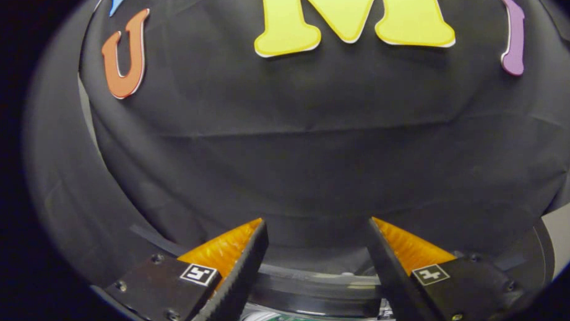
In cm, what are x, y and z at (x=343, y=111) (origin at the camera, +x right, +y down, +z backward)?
(10.6, -10.4, -35.0)

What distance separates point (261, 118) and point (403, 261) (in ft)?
1.233

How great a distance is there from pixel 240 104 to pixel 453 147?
1.553ft

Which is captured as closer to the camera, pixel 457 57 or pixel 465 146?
pixel 457 57

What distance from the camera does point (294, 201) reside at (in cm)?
51.5

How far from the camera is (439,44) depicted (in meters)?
0.215

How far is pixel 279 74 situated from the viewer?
1.102ft

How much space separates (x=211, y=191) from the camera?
0.584 metres

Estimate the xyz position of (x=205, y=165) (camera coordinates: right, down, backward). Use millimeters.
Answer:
(-221, 18, -530)

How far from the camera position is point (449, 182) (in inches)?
14.81

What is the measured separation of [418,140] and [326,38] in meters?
0.289

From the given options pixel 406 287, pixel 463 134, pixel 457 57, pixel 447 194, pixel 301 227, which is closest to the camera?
pixel 406 287

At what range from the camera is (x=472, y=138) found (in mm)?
303

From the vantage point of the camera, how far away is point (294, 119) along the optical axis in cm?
38.6

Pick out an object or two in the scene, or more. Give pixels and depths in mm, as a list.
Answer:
- black cloth wall (315, 157): 426 mm

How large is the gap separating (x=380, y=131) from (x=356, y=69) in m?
0.146

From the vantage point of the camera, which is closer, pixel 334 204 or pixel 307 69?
pixel 307 69

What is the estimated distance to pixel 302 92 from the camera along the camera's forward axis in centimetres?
34.8
